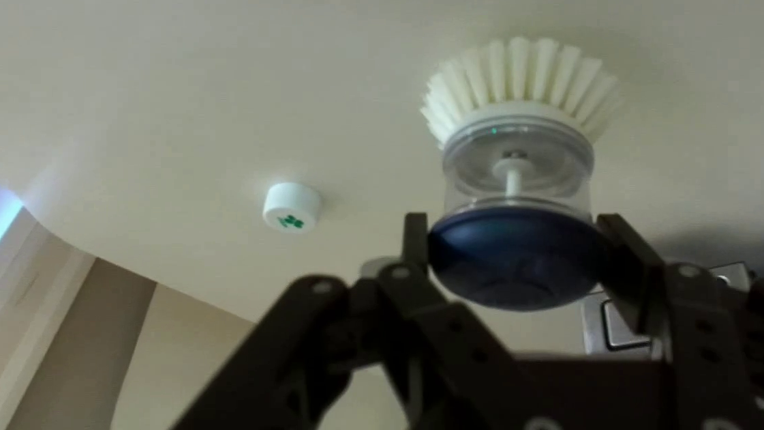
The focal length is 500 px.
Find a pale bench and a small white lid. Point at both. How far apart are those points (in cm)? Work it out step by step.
Pale bench: at (157, 96), depth ≈ 22.5 cm
Small white lid: at (292, 207), depth ≈ 27.2 cm
Difference in the image plane ≈ 7.0 cm
Depth difference = 27.2 - 22.5 = 4.7 cm
Distance = √(difference in the image plane² + depth difference²) = √(7.0² + 4.7²) = 8.4 cm
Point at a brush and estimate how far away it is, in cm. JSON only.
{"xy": [518, 167], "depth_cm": 15.9}
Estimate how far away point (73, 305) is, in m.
0.822
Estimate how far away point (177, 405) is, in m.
0.730
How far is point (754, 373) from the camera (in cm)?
11.4
